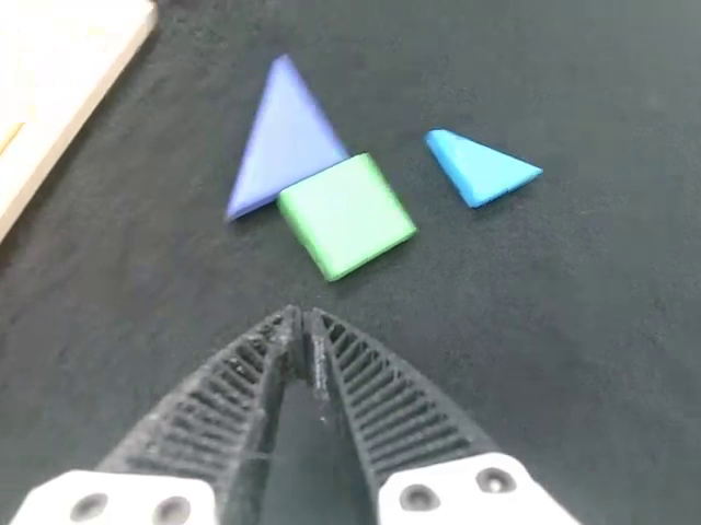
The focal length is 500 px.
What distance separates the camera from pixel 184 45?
7.35 inches

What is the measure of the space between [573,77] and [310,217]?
15.4cm

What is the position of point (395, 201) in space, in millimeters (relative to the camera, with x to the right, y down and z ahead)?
(20, -20, 189)

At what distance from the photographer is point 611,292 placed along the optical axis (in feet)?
0.661

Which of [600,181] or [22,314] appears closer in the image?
[22,314]

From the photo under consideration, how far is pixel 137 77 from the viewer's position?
0.177m

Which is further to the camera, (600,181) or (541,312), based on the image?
(600,181)

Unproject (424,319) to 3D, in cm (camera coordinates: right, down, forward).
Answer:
(2.8, 2.3, 17.6)

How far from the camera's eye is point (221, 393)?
99mm

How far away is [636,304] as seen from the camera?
0.203 meters

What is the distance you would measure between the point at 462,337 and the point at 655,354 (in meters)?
0.084

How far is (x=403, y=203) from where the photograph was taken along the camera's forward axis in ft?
0.622

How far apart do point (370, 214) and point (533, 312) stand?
7.4cm

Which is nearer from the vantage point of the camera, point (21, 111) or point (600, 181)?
point (21, 111)

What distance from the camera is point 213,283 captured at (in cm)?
16.1

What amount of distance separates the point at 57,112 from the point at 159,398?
0.323ft

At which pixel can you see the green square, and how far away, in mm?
(345, 214), 172 mm

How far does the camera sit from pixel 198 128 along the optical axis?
6.99 inches

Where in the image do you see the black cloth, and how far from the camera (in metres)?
(571, 328), 0.191 metres
